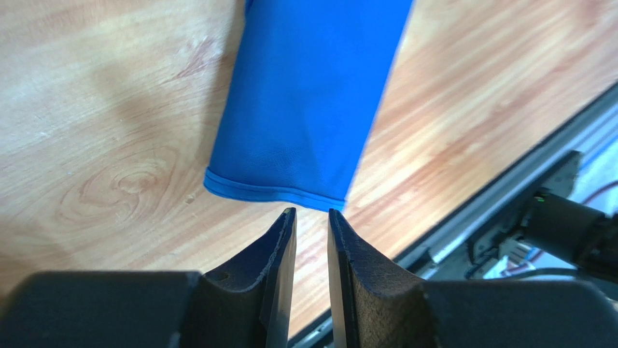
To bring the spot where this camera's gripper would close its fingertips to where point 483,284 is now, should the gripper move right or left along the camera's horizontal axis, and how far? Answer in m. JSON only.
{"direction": "right", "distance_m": 0.018}

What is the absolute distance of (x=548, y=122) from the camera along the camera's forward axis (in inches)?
12.89

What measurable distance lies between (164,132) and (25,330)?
0.405ft

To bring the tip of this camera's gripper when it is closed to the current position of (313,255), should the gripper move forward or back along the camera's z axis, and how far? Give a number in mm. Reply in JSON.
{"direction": "forward", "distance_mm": 70}

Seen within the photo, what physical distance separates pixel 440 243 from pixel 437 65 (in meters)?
0.173

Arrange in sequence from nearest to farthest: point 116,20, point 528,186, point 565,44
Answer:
point 116,20 < point 565,44 < point 528,186

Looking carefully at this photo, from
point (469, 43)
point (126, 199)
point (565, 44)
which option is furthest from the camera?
point (565, 44)

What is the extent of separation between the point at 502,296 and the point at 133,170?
0.486 feet

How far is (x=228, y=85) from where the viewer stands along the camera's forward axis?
0.485 ft

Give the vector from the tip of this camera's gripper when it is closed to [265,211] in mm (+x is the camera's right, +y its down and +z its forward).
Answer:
(-27, 2, 36)

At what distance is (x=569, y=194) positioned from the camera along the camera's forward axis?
40.3 cm

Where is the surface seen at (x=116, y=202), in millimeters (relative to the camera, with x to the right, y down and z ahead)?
(-89, 12, 141)

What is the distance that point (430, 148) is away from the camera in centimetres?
24.2

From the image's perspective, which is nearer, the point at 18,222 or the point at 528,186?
the point at 18,222

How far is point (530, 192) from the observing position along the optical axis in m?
0.348

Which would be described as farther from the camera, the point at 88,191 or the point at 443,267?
the point at 443,267

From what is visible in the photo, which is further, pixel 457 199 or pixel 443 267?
pixel 443 267

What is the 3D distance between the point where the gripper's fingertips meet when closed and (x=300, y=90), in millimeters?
61

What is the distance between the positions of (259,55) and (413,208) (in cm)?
18.0

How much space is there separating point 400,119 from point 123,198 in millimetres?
170

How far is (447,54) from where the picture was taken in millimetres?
214

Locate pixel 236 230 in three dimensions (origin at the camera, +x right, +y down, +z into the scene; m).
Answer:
(-0.044, 0.031, 0.179)

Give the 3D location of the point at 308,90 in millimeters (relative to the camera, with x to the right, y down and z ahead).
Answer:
(-2, -43, 154)

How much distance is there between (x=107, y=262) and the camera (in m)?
0.149

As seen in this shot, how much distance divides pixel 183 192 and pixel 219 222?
27 millimetres

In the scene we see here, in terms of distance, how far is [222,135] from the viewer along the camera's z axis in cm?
14.1

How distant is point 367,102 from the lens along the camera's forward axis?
0.176 m
